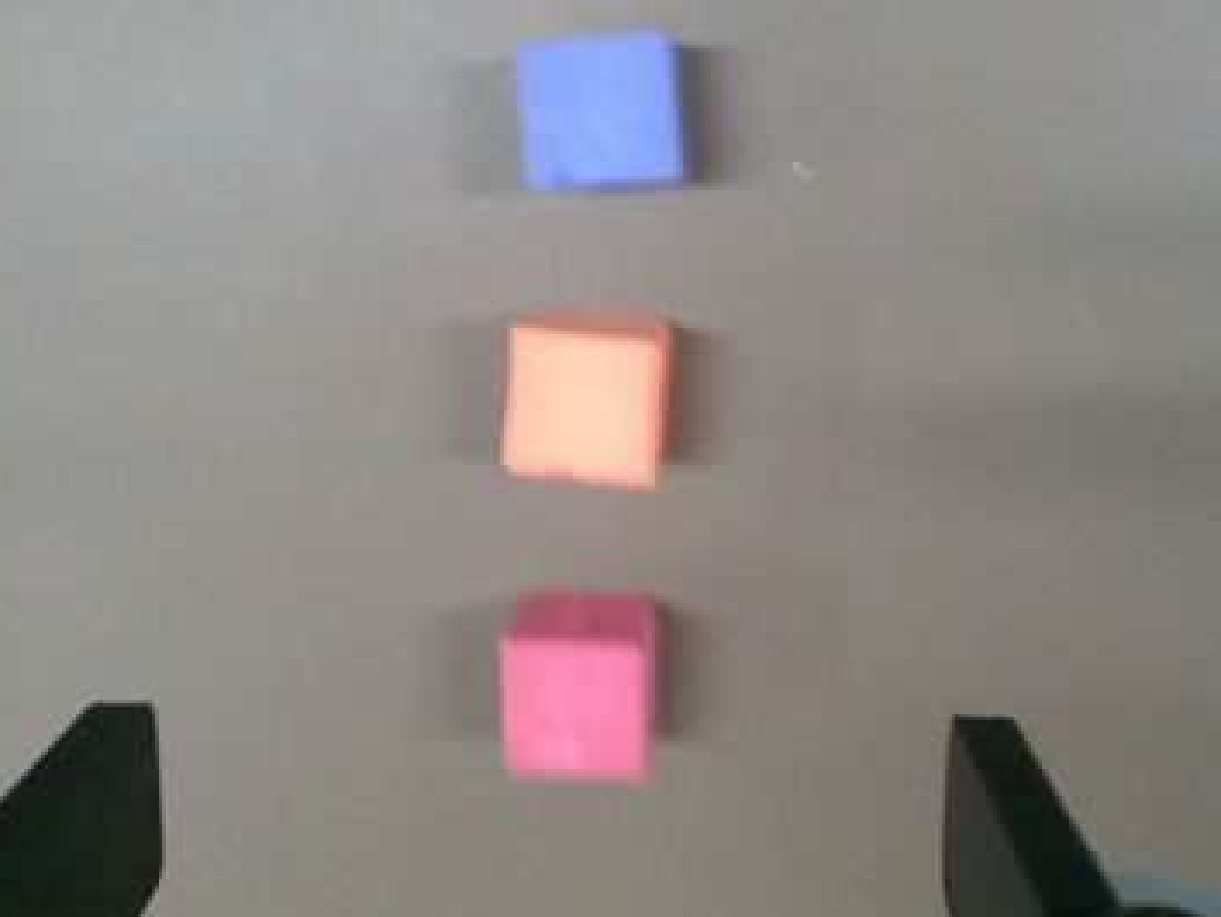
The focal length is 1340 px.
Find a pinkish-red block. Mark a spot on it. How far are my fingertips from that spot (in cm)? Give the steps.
Where the fingertips would meet: pixel (554, 792), depth ≈ 16.4 cm
Pinkish-red block: pixel (577, 653), depth ≈ 56.2 cm
Forward = object depth - fingertip depth = 56.2 - 16.4 = 39.8 cm
Right of the fingertips ≈ -1.5 cm
Down from the fingertips ≈ 9.2 cm
Distance = √(forward² + right² + down²) = √(39.8² + (-1.5)² + 9.2²) = 40.9 cm
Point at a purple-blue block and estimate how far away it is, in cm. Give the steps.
Pixel: (601, 98)
Edge pixels: (523, 119), (681, 107)
Apparent span = √((681 - 523)² + (119 - 107)²) = 158 px
Real span ≈ 6.3 cm
Distance = focal length · real span / apparent span = 1340 · 6.3 / 158 = 53.4 cm
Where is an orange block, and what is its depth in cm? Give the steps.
Pixel: (584, 394)
Edge pixels: (507, 392), (665, 405)
Apparent span = √((665 - 507)² + (405 - 392)²) = 159 px
Real span ≈ 6.6 cm
Distance = focal length · real span / apparent span = 1340 · 6.6 / 159 = 55.6 cm
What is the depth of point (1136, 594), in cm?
59.8
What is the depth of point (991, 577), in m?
0.603
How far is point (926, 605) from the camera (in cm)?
60.8
